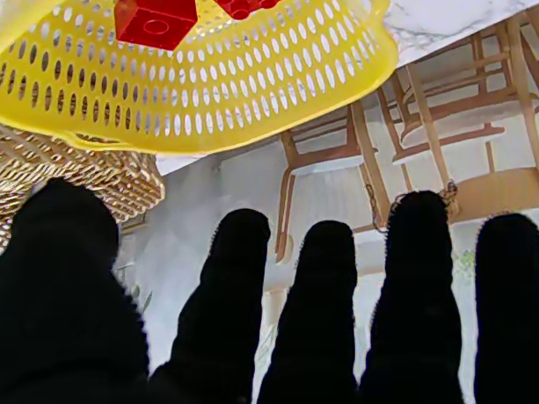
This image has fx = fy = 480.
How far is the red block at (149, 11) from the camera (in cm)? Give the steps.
Physical size ≈ 3.7 cm
Edges: (117, 1), (192, 26)
Size in the image = sqrt((192 - 117)^2 + (26 - 1)^2) = 79 px
Distance = focal length * physical size / size in the image = 480 * 3.7 / 79 = 22.5 cm
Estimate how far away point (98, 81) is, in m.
0.262
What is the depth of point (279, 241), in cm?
77.0
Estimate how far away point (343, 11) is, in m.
0.253
